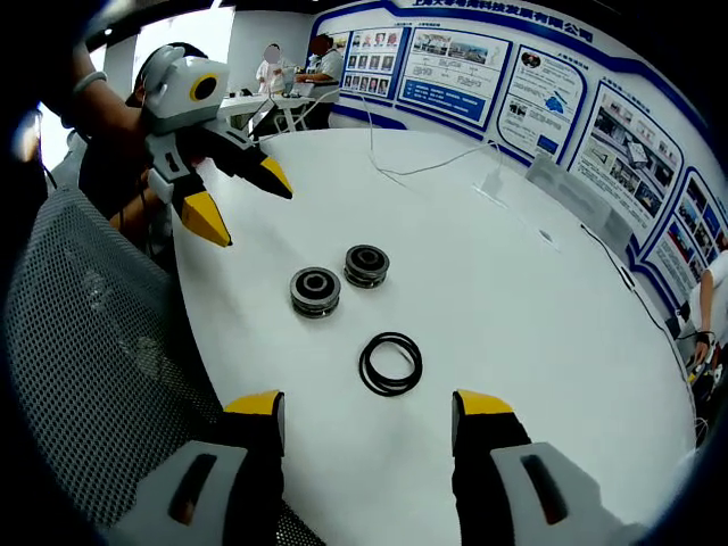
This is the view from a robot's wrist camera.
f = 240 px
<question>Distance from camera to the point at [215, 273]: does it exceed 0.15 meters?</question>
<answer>yes</answer>
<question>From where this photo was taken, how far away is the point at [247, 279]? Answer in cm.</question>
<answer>20.5</answer>
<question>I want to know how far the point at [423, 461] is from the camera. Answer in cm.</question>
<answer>12.6</answer>
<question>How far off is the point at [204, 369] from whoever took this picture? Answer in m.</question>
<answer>0.141</answer>
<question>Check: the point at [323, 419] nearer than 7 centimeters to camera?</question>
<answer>no</answer>
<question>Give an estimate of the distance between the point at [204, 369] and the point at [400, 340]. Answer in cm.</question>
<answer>15.7</answer>
